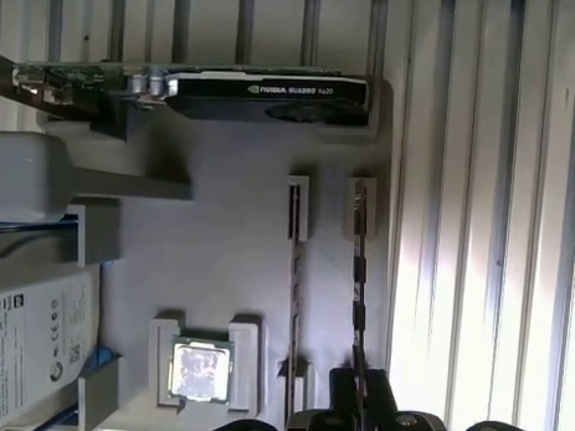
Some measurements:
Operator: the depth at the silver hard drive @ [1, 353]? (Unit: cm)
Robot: 22 centimetres
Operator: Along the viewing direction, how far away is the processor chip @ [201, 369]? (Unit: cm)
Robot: 28 centimetres
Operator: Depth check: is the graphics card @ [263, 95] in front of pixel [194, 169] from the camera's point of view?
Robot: yes
